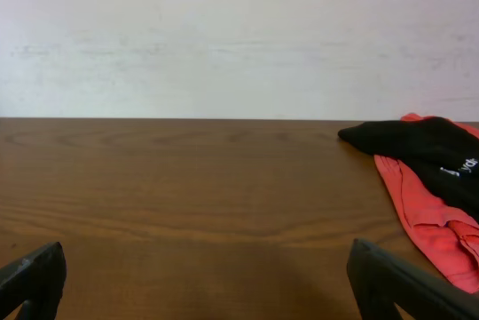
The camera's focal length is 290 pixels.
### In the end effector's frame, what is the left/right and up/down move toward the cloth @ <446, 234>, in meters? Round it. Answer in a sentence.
You'd move 0.26m to the right and 0.13m down.

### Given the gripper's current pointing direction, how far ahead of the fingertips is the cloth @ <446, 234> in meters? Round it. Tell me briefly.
About 0.18m.

